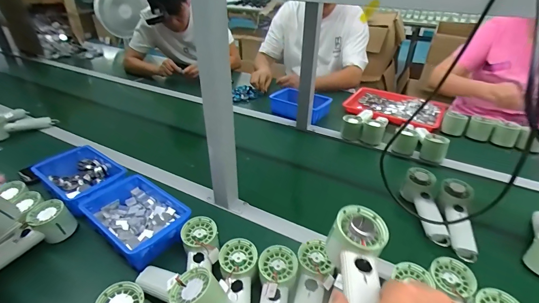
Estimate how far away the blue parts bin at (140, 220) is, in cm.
60.2
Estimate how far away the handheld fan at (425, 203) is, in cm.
66.2
